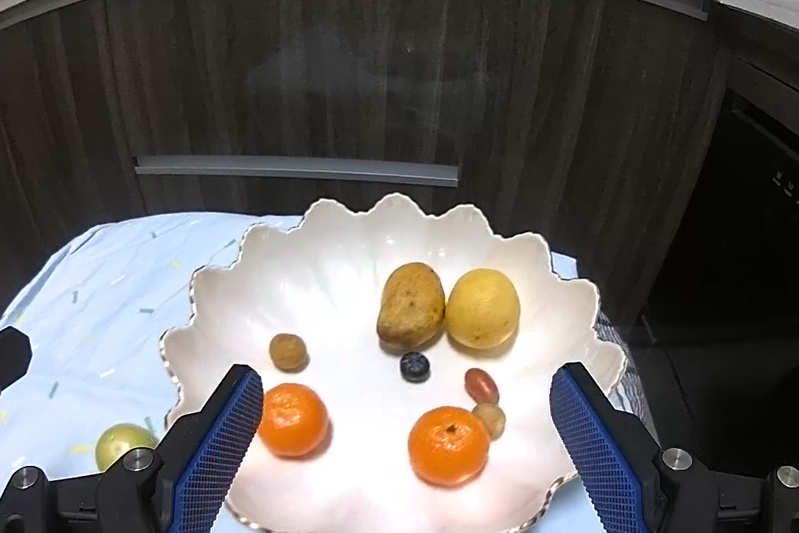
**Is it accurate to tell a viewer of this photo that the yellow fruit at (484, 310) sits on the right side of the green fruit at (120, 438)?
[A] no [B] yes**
B

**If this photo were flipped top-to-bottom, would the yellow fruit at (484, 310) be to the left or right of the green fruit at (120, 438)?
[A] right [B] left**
A

